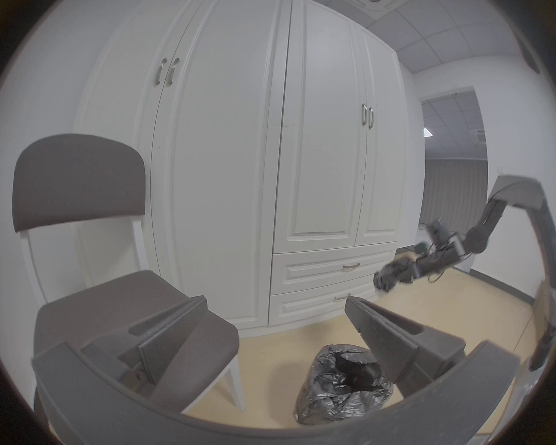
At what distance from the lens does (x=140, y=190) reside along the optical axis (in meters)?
0.325

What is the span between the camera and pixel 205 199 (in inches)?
17.04

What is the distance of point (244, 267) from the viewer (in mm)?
520

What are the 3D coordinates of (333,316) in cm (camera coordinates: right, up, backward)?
(31.6, -53.4, -75.7)

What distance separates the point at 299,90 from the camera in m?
0.440

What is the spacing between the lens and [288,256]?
1.855 feet

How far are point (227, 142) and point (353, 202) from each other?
21.02 inches

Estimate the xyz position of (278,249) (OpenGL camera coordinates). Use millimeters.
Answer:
(2, -95, -546)

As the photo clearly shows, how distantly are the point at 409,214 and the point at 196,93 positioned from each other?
97.35 inches

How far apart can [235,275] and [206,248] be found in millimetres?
143

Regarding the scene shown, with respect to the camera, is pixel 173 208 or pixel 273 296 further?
pixel 273 296

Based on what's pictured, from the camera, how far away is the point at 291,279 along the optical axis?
0.593m

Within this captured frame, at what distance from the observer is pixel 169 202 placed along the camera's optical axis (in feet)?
1.310

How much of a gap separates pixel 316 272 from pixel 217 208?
469mm

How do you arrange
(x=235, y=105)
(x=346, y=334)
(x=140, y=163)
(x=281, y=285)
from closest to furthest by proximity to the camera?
(x=140, y=163), (x=235, y=105), (x=281, y=285), (x=346, y=334)

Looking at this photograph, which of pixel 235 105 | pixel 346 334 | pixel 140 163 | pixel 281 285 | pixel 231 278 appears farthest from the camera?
pixel 346 334

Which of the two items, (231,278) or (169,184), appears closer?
(169,184)

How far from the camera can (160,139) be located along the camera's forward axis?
13.71 inches

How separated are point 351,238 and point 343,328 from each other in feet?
1.627

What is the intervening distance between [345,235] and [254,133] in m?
0.537

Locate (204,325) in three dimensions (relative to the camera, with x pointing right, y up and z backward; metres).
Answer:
(-0.128, -0.179, -0.218)

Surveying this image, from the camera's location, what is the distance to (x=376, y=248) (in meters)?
0.733

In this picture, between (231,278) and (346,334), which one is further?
(346,334)
